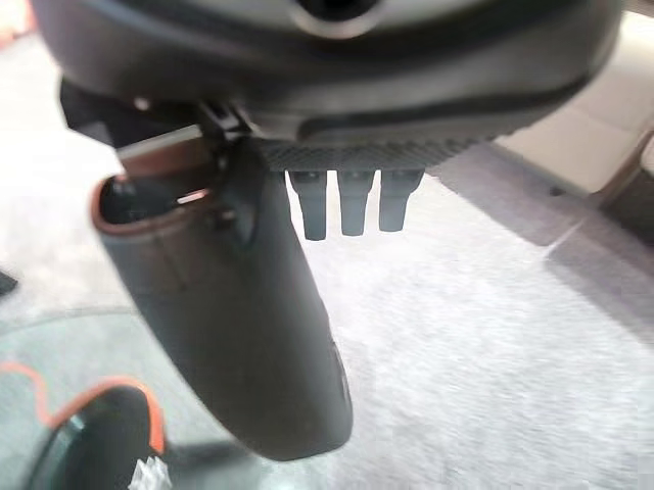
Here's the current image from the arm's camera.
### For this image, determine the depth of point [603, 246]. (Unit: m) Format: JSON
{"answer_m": 0.595}

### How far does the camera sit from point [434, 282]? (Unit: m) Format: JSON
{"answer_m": 0.620}

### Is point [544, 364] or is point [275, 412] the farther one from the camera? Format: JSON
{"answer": "point [544, 364]"}

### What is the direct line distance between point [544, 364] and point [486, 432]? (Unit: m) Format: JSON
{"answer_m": 0.148}

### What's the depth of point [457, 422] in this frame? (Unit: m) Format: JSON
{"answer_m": 0.492}

